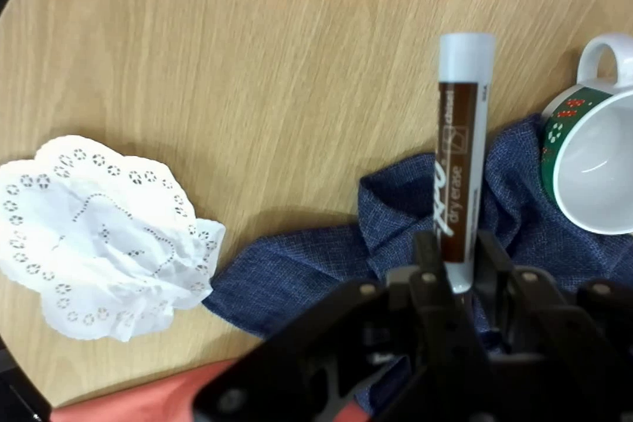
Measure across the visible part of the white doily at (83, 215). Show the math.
Actual size: about 20.5 cm
Endpoints: (33, 158), (173, 317)
Size in the image = sqrt((173 - 33)^2 + (317 - 158)^2) = 212 px
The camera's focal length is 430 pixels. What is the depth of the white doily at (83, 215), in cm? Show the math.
Distance from the camera = focal length * actual size / size in the image = 430 * 20.5 / 212 = 41.6 cm
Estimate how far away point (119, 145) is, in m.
0.395
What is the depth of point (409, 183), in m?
0.411
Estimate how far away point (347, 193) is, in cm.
42.1
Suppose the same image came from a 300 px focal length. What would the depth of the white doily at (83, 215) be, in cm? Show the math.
Distance from the camera = focal length * actual size / size in the image = 300 * 20.5 / 212 = 29.0 cm
